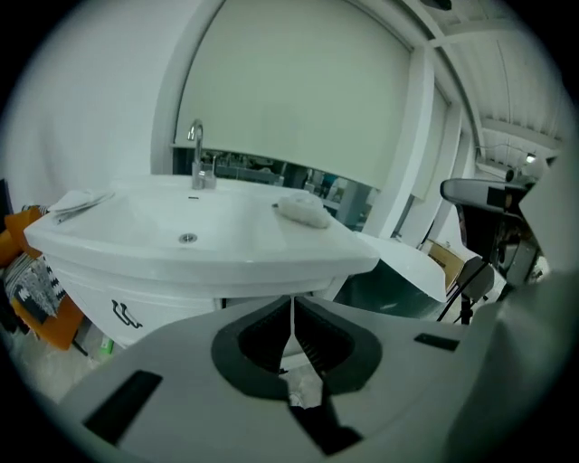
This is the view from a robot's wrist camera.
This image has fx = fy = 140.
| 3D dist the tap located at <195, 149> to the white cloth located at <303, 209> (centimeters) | 45 |
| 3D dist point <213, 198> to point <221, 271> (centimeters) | 38 |
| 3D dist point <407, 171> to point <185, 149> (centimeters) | 163 |
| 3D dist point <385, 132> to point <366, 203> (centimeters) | 82 |
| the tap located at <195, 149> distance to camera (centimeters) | 40 |
